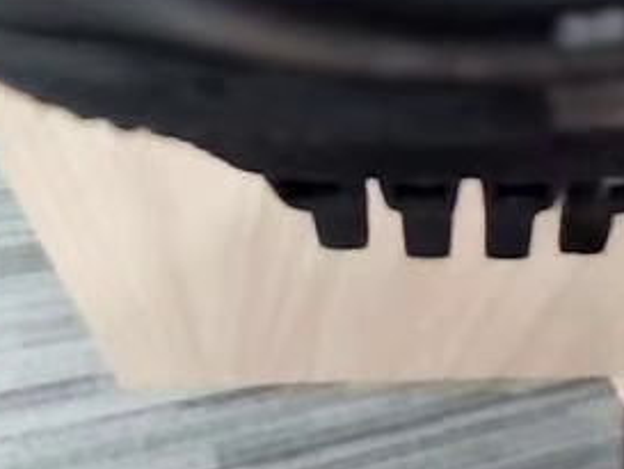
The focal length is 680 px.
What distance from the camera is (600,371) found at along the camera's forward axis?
1.930ft

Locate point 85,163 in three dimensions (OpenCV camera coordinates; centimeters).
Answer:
(-9.0, -2.7, 31.5)

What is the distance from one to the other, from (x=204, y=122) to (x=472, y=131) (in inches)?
0.92

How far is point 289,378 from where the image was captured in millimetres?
537

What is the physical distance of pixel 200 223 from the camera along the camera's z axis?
352 millimetres

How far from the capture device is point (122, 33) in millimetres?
52

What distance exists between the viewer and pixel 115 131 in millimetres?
299

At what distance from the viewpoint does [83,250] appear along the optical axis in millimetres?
375

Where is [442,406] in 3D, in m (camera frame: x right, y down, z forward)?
(0.117, 0.160, 0.605)

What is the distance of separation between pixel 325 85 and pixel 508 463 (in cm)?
59.3

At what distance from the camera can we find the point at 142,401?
609 mm

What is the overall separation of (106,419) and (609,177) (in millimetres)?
599

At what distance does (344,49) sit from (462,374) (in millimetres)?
548

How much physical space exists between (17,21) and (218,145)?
2.2 centimetres

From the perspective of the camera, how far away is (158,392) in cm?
61.3

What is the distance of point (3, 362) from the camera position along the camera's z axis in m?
0.622

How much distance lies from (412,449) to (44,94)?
56.9 centimetres

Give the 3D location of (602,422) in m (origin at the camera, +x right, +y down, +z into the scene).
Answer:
(0.274, 0.181, 0.595)
